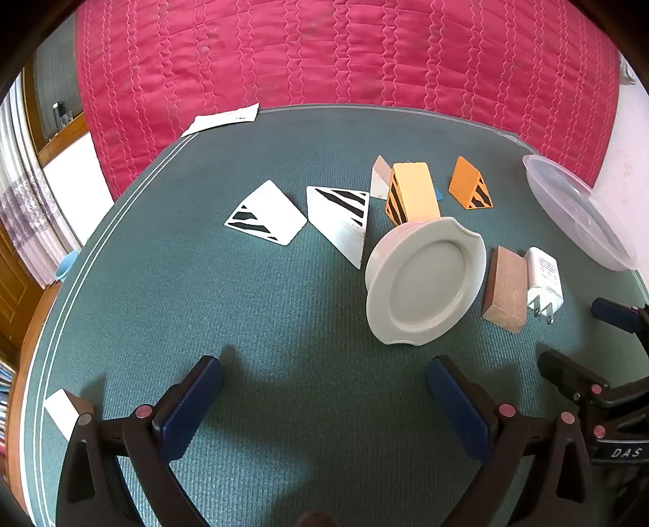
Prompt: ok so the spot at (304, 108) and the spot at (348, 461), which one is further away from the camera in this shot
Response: The spot at (304, 108)

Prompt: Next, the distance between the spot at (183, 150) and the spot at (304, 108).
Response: 23.9 cm

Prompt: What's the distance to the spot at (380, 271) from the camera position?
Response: 9.1 cm

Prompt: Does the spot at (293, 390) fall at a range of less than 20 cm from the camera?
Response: Yep

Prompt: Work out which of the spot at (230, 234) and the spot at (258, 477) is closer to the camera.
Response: The spot at (258, 477)

